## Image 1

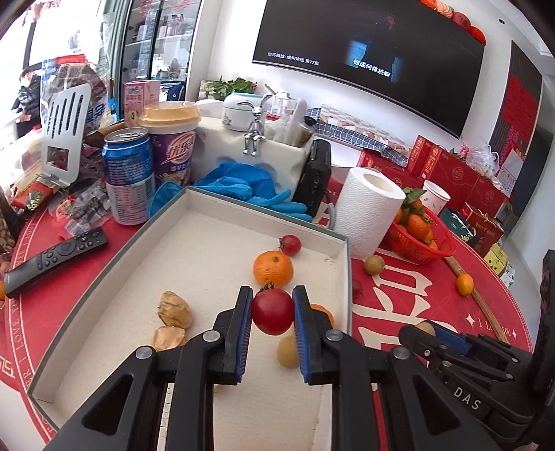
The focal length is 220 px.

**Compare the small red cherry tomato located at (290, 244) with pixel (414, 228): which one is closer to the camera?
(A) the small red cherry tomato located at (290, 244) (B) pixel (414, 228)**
(A)

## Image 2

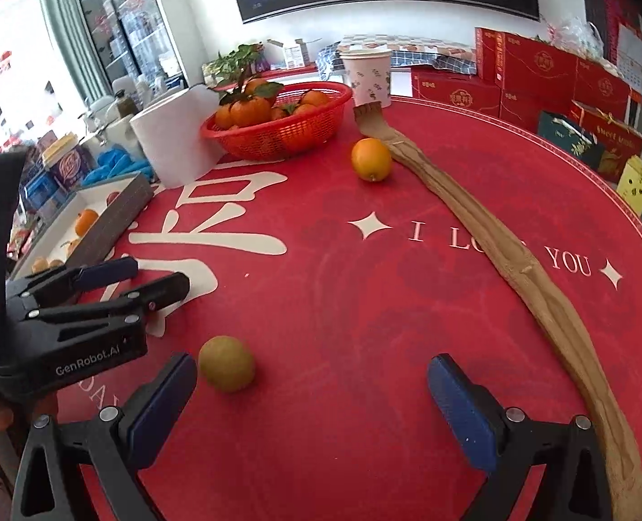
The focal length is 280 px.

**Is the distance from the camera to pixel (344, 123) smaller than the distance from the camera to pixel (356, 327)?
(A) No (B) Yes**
(A)

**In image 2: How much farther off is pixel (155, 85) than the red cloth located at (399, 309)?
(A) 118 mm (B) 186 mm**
(B)

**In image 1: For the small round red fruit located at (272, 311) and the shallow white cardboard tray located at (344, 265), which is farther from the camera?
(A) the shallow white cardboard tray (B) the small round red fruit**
(A)

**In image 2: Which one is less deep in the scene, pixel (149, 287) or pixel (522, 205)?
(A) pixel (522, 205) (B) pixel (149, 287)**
(B)

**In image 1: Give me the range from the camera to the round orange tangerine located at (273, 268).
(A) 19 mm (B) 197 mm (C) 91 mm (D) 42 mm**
(B)

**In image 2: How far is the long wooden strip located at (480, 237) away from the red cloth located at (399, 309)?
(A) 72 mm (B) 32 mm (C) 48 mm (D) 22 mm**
(A)

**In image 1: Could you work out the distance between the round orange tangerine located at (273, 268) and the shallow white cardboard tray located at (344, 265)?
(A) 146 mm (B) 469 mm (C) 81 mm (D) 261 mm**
(C)

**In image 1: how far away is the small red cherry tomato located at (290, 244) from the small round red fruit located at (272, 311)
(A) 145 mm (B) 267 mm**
(A)

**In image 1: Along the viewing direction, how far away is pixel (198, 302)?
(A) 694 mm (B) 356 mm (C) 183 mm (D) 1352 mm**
(C)

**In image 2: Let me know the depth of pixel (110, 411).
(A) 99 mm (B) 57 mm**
(B)

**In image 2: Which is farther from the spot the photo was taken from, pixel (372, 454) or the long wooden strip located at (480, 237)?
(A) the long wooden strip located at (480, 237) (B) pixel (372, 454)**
(A)

